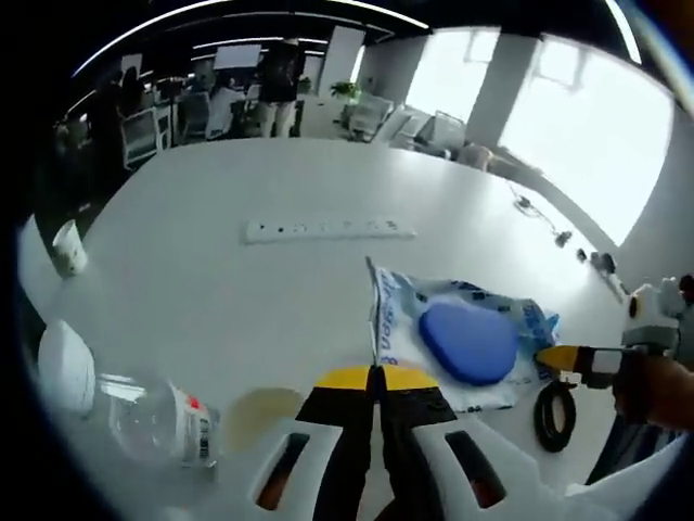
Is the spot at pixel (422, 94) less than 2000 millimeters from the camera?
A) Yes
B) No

B)

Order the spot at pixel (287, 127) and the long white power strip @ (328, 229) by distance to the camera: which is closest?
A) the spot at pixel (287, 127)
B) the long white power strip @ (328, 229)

B)

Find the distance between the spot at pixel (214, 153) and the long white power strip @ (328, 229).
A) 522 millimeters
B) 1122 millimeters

A)

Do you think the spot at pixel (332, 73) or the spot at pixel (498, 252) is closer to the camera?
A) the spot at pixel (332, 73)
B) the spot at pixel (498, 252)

B)

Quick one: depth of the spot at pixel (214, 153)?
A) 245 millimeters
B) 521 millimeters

B)

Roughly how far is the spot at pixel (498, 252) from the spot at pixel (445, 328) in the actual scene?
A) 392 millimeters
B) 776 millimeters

A)

